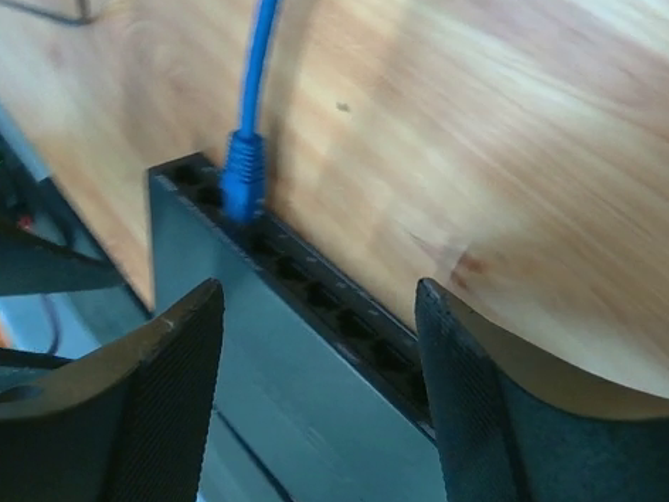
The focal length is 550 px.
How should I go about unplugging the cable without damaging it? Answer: Grip it by the connector rather than the cord, release any latch, and pull it straight out.
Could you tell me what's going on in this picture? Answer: A gripper's two dark fingers are by a dark box with a row of ports, one of which has a blue cable plugged in, on a wood-grain surface.
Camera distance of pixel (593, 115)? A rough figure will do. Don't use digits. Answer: One hundred seven millimetres
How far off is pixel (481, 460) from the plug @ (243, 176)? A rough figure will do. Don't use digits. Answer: One hundred sixteen millimetres
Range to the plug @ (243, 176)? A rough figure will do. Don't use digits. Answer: One hundred seventy-seven millimetres
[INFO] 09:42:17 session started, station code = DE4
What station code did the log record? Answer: The log recorded station code DE4.
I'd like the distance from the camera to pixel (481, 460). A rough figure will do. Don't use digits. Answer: Ninety-four millimetres
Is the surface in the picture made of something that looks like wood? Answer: Yes, the surface has a light brown wood-grain look.
